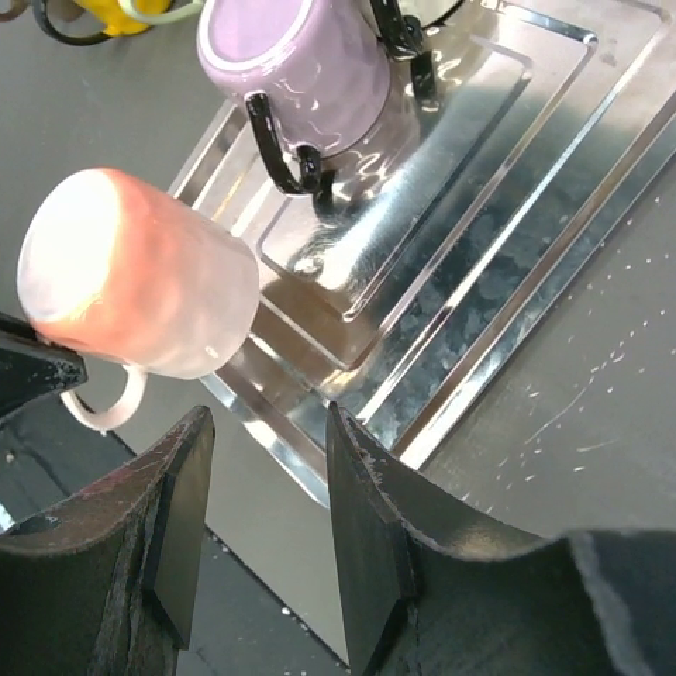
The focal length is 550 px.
- From the wrist camera view, is the lilac mug on the gripper's left side? Return a boolean.
- False
- Estimate how much forward motion is left before the fingertips draw even with the lilac mug.
- 207 mm
